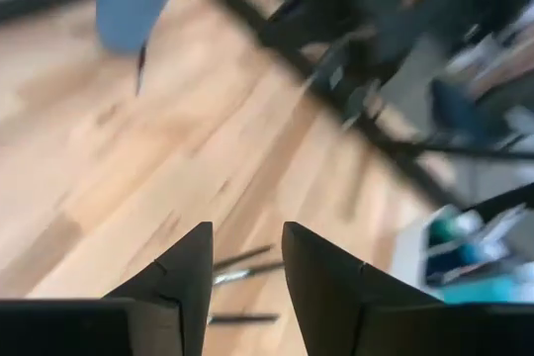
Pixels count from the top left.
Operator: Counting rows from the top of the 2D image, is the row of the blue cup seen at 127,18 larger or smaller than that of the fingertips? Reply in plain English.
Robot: The row number is smaller for the blue cup seen at 127,18.
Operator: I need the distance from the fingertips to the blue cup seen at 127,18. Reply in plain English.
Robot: About 34.0 cm.
